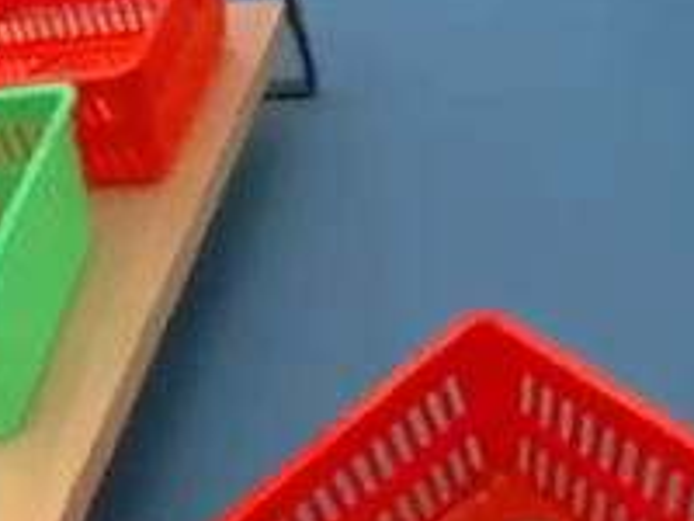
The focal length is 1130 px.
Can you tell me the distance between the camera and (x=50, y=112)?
36.8cm

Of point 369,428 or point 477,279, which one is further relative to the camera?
point 477,279

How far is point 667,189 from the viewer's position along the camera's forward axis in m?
0.425

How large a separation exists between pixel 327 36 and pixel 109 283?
0.214 meters

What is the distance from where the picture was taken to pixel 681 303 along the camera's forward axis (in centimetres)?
38.5

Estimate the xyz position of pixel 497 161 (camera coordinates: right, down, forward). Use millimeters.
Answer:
(58, -38, 457)

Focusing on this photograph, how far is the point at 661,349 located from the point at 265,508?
151 mm

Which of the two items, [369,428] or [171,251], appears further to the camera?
[171,251]

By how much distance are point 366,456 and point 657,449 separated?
0.076 metres

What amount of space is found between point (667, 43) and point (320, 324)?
0.633 feet

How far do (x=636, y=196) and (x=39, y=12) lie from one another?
0.255 meters

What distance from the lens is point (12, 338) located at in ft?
1.085

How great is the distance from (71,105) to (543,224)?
177 millimetres

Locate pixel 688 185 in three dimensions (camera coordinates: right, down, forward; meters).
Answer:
(0.122, -0.026, 0.424)

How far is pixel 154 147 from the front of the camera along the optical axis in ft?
1.315

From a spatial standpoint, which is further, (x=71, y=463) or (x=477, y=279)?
(x=477, y=279)

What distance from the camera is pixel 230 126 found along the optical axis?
43.1 centimetres

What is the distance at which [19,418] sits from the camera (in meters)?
0.338

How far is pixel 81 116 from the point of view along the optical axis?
384mm

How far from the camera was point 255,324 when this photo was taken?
0.421 metres

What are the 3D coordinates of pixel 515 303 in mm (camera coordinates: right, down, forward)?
(58, 16, 402)
